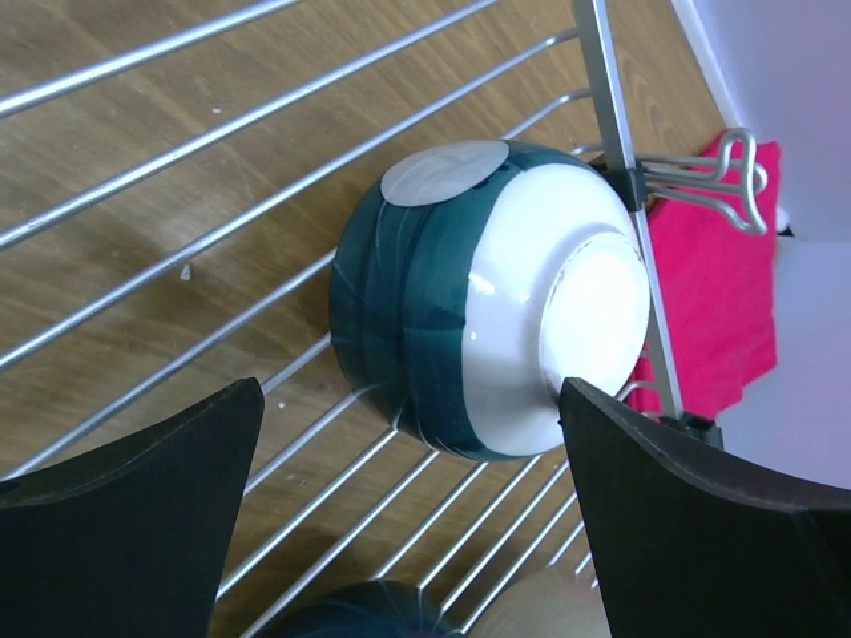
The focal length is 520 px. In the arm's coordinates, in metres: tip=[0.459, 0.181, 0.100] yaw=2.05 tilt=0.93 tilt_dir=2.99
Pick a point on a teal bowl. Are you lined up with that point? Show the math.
Teal bowl: pixel (488, 275)
Going straight down, the gripper lands at: (407, 390)
Gap right in the picture ≈ 0.013 m
Gap up in the picture ≈ 0.033 m
Picture right, in the arm's axes = (cos(yaw), sin(yaw)) = (cos(2.05), sin(2.05)) = (-0.461, 0.887)
Picture up, in the arm's axes = (-sin(yaw), cos(yaw)) = (-0.887, -0.461)
Move = gap right × picture right + gap up × picture up = 0.013 × (-0.461, 0.887) + 0.033 × (-0.887, -0.461) = (-0.035, -0.004) m
New position = tip + move = (0.459, 0.181) + (-0.035, -0.004) = (0.424, 0.177) m
Length of the move = √((-0.035)² + (-0.004)²) = 0.035 m
Lined up (within 0.02 m)? 0.035 ≥ 0.02, so no
